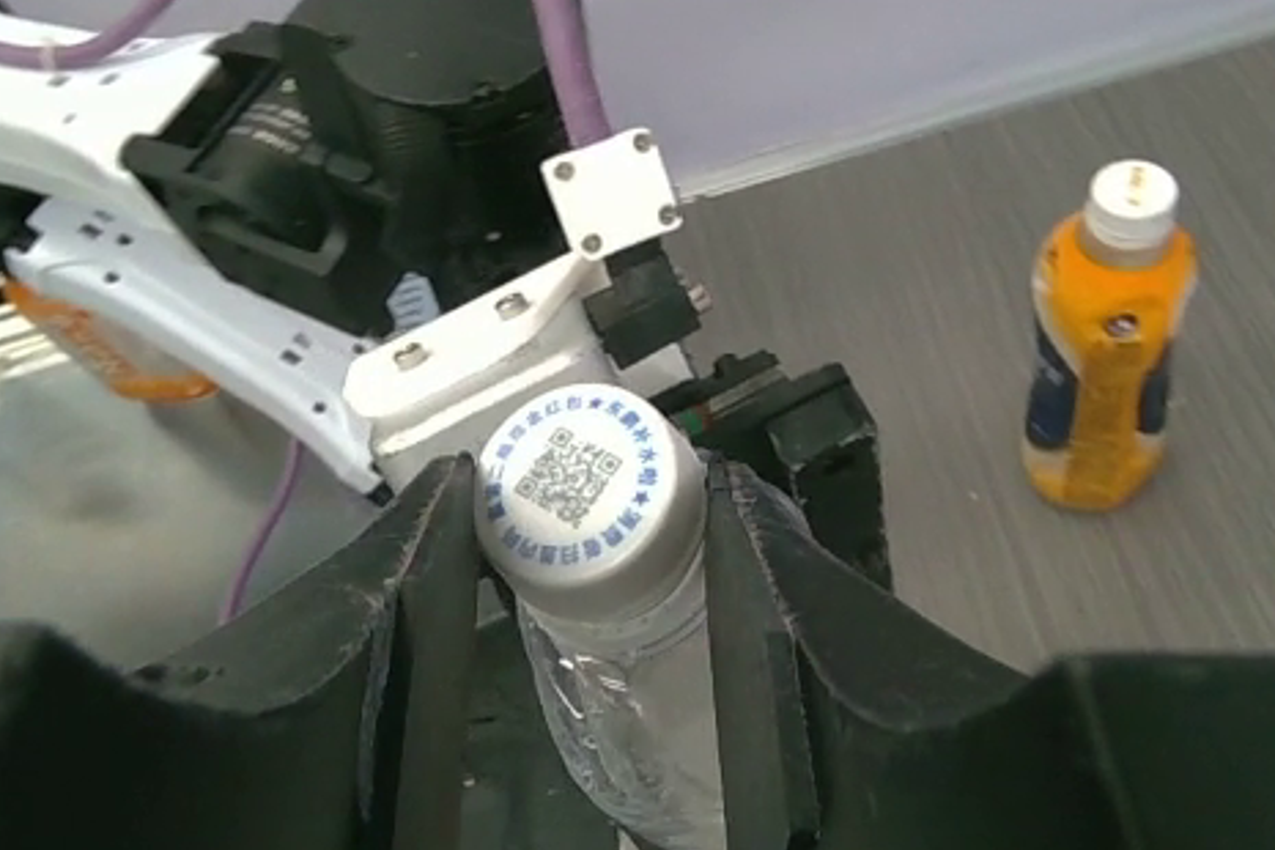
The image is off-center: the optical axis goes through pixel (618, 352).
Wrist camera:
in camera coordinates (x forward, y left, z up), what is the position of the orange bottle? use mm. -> 445, -203, -7
